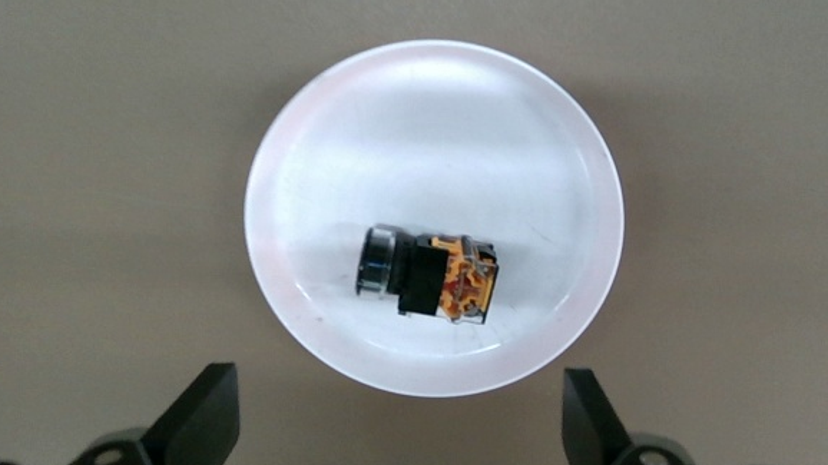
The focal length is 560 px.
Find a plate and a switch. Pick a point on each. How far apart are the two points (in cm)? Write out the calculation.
Plate: at (411, 120), depth ≈ 27.5 cm
Switch: at (427, 279), depth ≈ 26.7 cm
Difference across the image ≈ 7.8 cm
Depth difference = 27.5 - 26.7 = 0.8 cm
Total distance = sqrt(difference across the image^2 + depth difference^2) = sqrt(7.8^2 + 0.8^2) = 7.8 cm
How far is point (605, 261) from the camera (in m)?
0.28
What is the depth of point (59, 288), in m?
0.31
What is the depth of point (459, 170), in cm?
28.2
